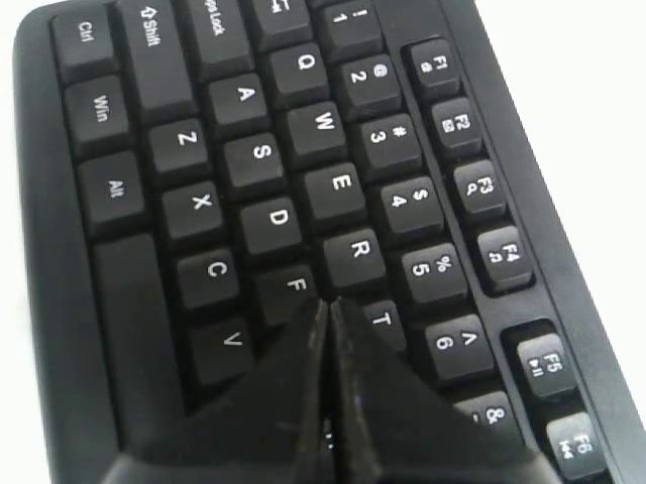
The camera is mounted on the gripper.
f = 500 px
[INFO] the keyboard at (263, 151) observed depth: 13.3 centimeters
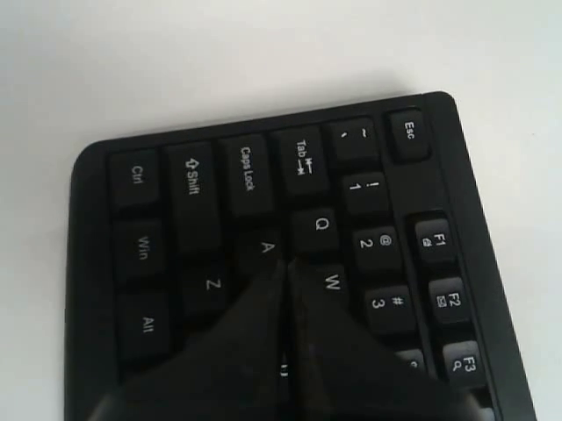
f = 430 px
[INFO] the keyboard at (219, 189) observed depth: 14.3 centimeters
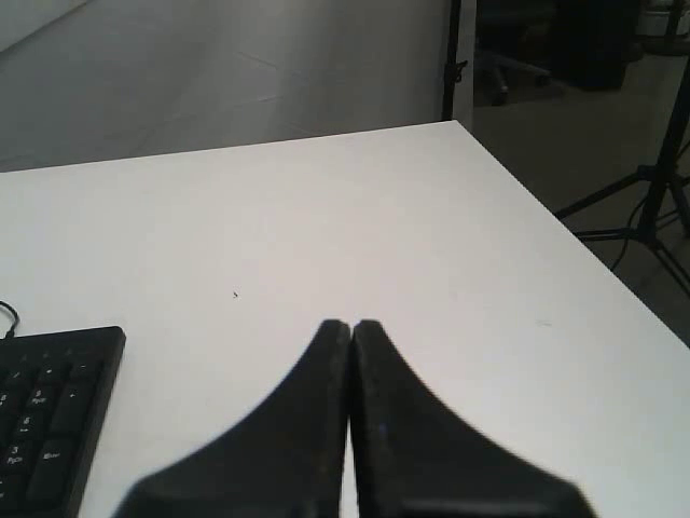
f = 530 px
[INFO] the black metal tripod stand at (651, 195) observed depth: 123.4 centimeters
